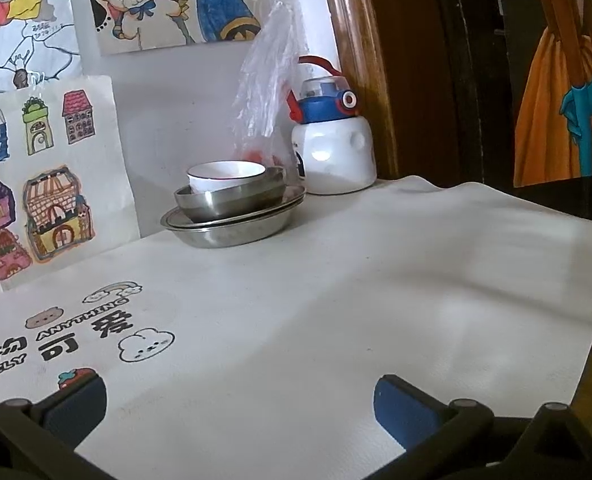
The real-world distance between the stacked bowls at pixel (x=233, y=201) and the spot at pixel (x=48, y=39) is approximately 0.304 m.
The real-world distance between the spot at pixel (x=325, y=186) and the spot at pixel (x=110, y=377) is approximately 0.397 m.
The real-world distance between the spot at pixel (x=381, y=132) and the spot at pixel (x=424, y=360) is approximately 0.464 m.
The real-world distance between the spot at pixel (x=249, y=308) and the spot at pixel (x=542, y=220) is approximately 0.303 m.
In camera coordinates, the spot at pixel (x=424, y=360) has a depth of 0.213 m.
